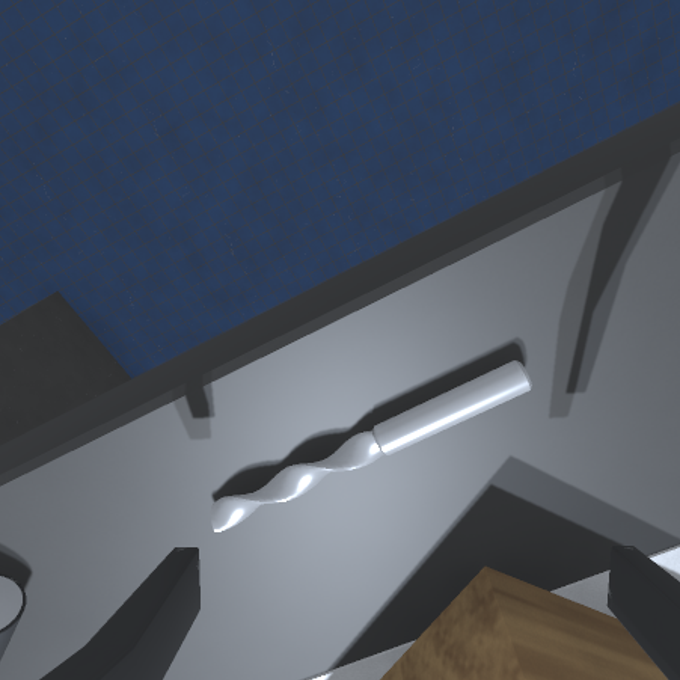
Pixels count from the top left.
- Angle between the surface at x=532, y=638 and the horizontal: 90°
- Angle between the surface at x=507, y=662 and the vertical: 0°
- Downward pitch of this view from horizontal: 67°
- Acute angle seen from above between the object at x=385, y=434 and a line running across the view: 28°
